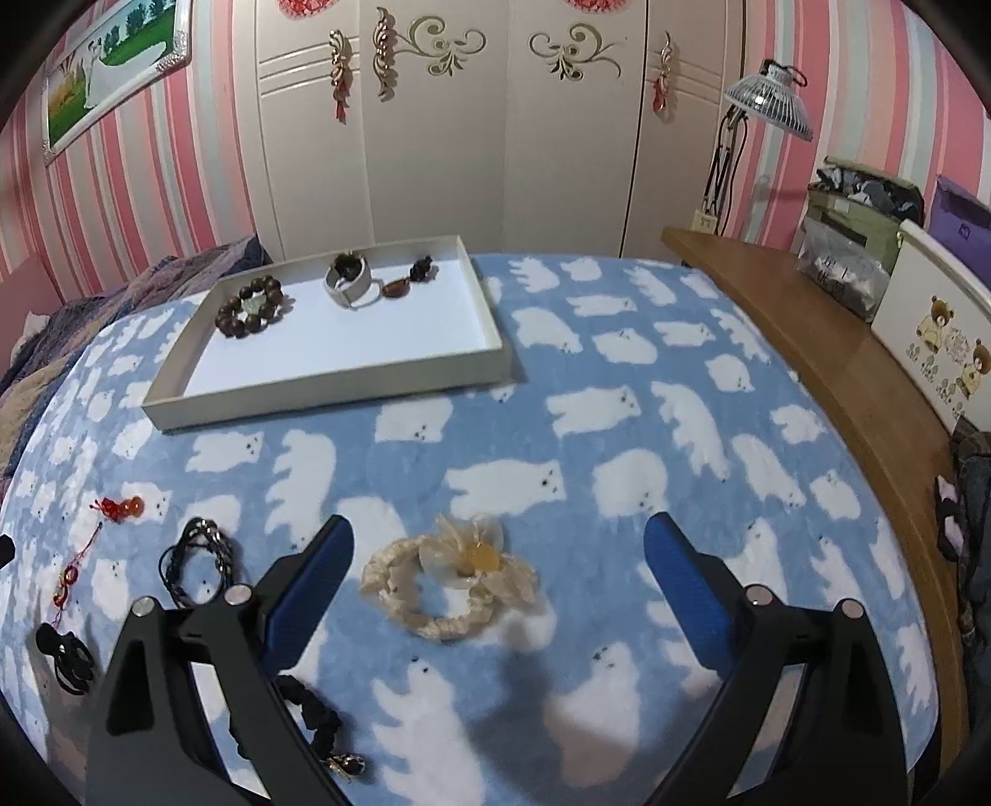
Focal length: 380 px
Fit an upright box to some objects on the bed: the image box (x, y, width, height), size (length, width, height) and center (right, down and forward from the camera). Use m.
beige hair scrunchie: [359, 515, 178, 127], [0.083, 0.059, 0.036], [-0.025, 0.089, 0.177] m

